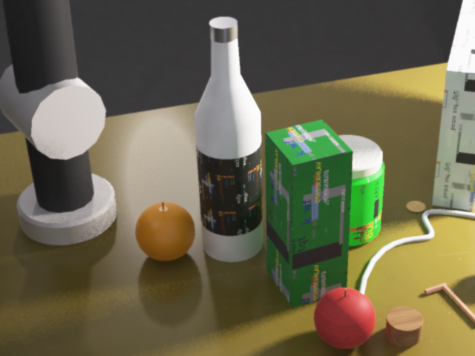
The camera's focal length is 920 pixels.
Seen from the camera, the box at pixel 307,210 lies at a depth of 0.991 m.
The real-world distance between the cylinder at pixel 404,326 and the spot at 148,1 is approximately 2.799 m.
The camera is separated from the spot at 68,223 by 1.152 m.
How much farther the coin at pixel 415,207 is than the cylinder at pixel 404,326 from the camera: 0.218 m.
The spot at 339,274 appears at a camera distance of 1.061 m.
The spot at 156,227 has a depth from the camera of 1.098 m.
